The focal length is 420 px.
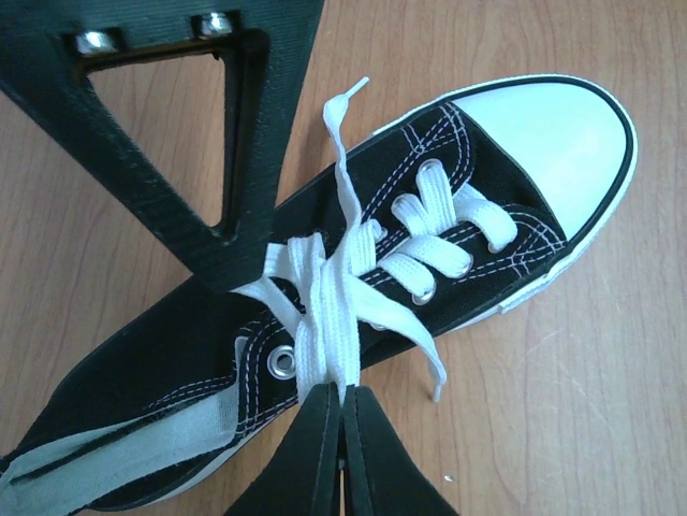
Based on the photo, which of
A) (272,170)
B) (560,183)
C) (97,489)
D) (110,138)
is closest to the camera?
(110,138)

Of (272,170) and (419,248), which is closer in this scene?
(272,170)

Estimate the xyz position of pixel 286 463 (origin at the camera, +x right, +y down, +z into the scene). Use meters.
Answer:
(-0.008, 0.030, 0.061)

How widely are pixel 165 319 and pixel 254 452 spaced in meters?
0.066

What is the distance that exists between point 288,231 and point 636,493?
6.60 inches

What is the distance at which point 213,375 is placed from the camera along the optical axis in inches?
5.95

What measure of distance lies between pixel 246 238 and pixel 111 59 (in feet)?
0.155

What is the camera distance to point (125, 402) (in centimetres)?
14.4

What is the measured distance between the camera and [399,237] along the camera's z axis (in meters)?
0.146

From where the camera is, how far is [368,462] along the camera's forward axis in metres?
0.061

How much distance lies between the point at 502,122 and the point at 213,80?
14.7cm

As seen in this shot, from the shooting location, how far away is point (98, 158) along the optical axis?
0.080 metres

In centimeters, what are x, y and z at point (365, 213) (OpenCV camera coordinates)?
(1.0, -1.8, 16.1)

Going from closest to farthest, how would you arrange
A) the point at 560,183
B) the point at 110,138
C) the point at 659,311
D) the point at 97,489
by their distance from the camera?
the point at 110,138 < the point at 97,489 < the point at 560,183 < the point at 659,311

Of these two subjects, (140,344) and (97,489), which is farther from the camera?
(140,344)

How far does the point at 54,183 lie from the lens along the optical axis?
0.689 ft

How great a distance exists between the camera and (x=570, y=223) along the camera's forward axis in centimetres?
14.9

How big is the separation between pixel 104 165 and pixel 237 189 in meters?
0.031

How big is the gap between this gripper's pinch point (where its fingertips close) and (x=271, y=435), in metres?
0.093

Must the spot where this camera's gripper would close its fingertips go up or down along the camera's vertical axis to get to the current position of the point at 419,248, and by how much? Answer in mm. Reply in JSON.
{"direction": "up", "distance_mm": 38}

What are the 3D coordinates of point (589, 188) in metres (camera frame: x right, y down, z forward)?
(0.090, -0.026, 0.149)

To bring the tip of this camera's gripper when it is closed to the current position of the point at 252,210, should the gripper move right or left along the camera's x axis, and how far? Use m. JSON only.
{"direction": "left", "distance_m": 0.022}

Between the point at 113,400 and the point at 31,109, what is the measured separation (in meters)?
0.109

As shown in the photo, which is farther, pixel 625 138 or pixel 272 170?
pixel 625 138

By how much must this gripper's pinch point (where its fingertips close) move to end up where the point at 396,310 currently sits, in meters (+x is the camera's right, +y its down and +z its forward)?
(0.016, -0.020, 0.026)

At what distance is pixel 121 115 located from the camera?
0.710 feet

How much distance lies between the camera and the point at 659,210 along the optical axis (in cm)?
18.5
